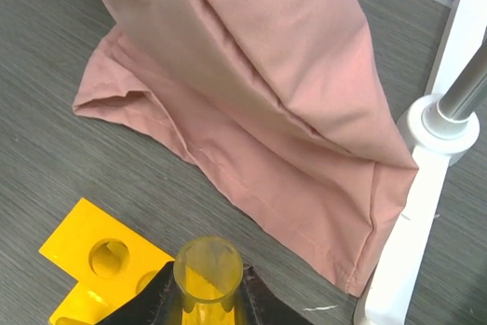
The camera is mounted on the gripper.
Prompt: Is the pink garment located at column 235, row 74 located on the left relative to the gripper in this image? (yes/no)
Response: no

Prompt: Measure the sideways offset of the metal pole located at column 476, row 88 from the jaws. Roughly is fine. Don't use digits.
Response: right seven inches

